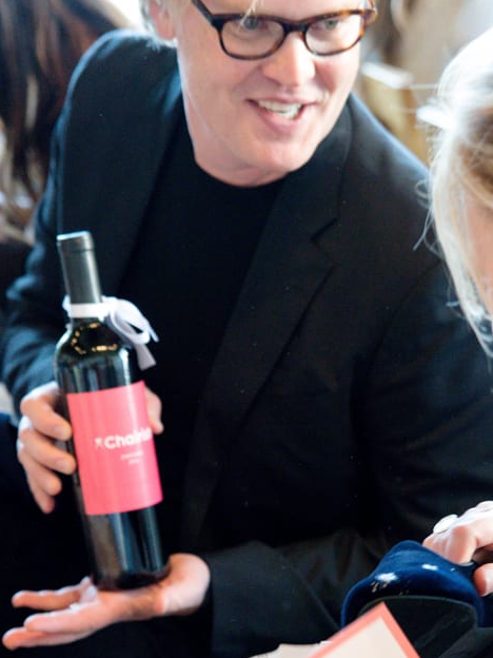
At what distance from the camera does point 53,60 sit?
7.26ft

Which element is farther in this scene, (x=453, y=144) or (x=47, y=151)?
(x=47, y=151)

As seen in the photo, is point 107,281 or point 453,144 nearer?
point 453,144

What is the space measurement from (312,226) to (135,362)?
29 cm

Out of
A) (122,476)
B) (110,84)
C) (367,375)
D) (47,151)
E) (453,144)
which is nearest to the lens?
(453,144)

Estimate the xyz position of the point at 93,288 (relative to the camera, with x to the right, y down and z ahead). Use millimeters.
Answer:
(-158, -42, 1237)

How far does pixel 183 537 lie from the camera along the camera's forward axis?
148 centimetres

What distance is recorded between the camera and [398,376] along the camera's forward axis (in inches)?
53.7

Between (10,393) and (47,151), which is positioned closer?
(10,393)

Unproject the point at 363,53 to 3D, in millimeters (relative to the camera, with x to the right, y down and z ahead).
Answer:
(284, -663, 2914)

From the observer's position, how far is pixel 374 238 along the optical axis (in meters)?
1.38

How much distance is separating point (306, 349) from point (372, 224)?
16 cm

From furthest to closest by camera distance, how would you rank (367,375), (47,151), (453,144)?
(47,151)
(367,375)
(453,144)

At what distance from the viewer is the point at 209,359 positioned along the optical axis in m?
1.51

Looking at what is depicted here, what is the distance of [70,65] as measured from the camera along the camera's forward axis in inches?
87.2

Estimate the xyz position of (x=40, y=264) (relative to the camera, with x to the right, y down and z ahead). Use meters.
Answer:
(-0.31, -0.10, 1.78)

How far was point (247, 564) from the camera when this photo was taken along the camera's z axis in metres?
1.38

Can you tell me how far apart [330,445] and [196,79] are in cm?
46

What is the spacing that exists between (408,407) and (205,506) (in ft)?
0.93

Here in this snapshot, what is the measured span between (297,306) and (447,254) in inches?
16.1

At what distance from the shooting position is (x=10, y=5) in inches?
89.1

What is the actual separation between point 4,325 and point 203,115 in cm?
63

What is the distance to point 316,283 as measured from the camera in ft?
4.58
